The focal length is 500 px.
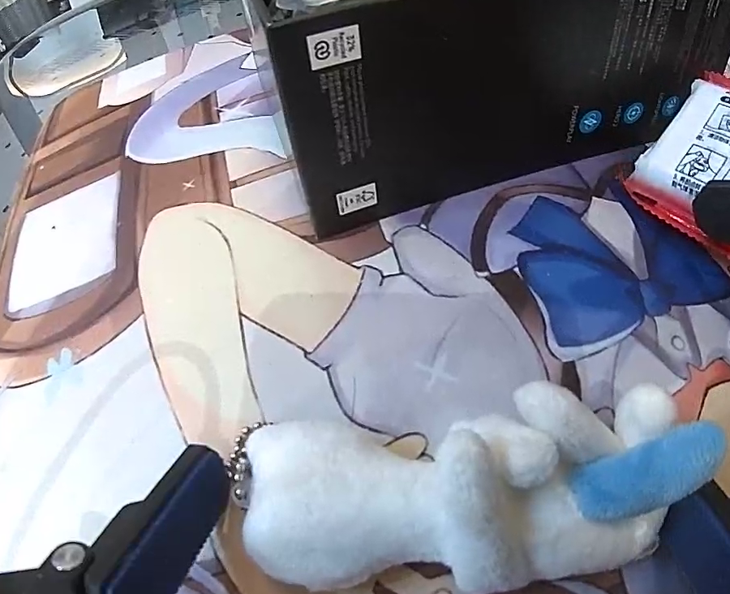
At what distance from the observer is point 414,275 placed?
148 mm

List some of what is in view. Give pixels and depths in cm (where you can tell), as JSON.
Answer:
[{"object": "white plush toy", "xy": [440, 495], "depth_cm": 8.2}, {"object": "printed anime mat", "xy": [358, 284], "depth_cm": 14.8}, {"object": "ball chain", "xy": [246, 462]}]

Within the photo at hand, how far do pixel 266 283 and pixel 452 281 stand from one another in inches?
2.23

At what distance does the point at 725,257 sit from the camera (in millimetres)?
137

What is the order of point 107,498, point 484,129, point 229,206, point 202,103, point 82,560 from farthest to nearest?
point 202,103, point 229,206, point 484,129, point 107,498, point 82,560

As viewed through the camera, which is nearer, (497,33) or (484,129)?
(497,33)

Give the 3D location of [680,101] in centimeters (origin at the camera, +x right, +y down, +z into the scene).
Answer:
(12.3, -8.0, 15.8)

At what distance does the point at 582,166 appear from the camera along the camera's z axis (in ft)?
0.552

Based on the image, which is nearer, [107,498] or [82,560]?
[82,560]

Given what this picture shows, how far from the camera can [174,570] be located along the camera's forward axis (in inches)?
3.13

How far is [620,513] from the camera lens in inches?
3.10

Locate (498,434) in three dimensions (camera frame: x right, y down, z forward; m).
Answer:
(0.024, 0.025, 0.087)

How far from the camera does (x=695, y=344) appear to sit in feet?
0.400

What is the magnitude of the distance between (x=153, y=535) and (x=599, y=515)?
8.2 centimetres

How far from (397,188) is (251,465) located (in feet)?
0.305

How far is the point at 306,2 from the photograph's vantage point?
120mm

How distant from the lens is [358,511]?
0.087 metres

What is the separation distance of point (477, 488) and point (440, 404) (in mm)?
44
